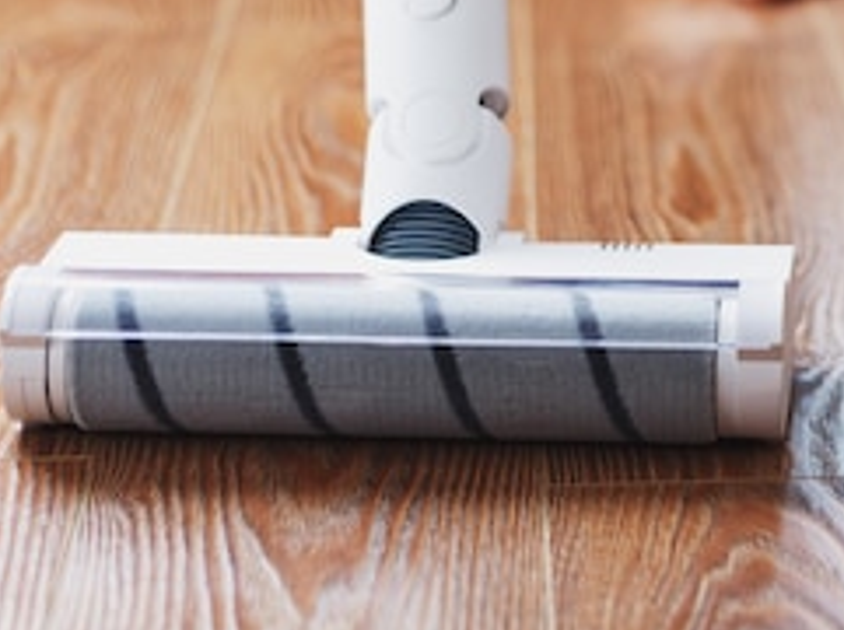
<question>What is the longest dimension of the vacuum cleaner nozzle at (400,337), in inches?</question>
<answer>9.8 inches</answer>
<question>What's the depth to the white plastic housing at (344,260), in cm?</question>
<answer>142.9 centimetres</answer>
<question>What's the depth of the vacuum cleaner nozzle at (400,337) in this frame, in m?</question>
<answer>1.405 metres</answer>
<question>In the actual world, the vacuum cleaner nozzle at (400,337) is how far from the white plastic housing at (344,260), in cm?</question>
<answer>3.9 centimetres</answer>
